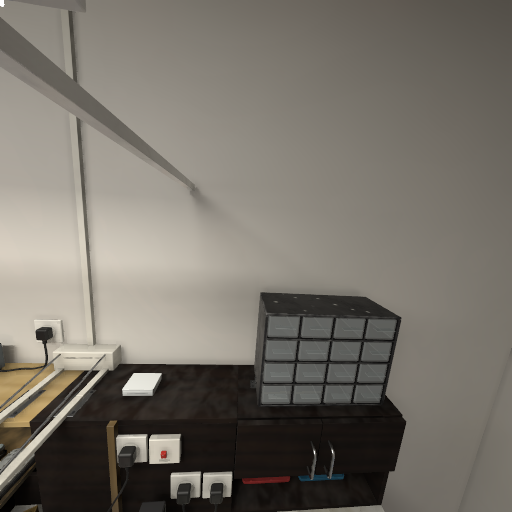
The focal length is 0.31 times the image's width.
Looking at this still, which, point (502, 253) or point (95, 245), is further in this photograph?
point (502, 253)

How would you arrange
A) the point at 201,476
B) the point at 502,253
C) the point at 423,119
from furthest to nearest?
the point at 502,253 > the point at 423,119 > the point at 201,476

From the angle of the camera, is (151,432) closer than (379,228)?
Yes

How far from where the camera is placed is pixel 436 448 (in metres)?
0.879

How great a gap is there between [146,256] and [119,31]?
25.35 inches

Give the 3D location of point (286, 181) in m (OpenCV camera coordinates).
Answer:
(0.103, -0.252, 0.621)

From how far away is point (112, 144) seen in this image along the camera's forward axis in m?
0.563

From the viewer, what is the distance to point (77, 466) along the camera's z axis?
49.8cm

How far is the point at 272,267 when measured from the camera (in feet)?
2.189

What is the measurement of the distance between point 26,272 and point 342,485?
4.262 feet

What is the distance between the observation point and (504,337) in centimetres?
80.1

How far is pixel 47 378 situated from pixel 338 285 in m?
1.012

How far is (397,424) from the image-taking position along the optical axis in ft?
1.771

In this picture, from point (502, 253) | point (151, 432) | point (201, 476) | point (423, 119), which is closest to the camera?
point (151, 432)

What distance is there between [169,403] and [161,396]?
0.128 feet

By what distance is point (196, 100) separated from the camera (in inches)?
22.08

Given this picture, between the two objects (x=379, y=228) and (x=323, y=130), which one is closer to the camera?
(x=323, y=130)

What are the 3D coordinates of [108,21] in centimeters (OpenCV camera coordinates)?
(-41.1, -65.4, 51.2)

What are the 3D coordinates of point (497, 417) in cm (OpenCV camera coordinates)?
(110.8, 74.1, 84.3)

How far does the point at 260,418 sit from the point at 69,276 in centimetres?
75.5

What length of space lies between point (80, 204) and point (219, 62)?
605mm

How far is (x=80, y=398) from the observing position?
522mm

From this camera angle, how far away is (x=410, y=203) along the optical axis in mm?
667
